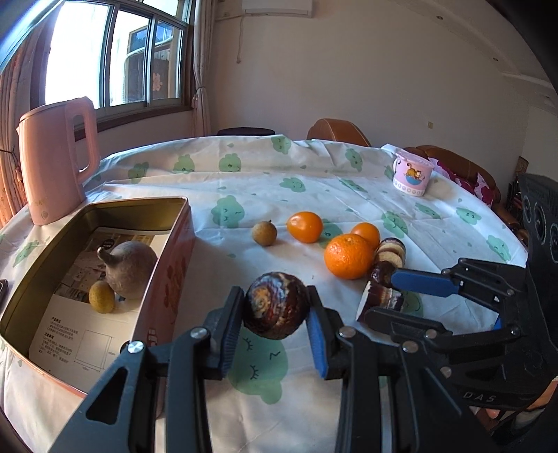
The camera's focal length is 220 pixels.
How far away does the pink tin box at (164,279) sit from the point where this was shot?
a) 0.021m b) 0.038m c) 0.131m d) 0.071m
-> c
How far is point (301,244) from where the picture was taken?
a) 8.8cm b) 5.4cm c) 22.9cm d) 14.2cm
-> c
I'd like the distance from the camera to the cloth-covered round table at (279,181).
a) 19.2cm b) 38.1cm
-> b
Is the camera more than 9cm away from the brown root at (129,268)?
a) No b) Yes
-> b
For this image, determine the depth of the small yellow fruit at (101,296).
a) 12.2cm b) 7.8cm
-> a
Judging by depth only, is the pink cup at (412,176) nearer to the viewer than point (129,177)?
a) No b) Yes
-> a
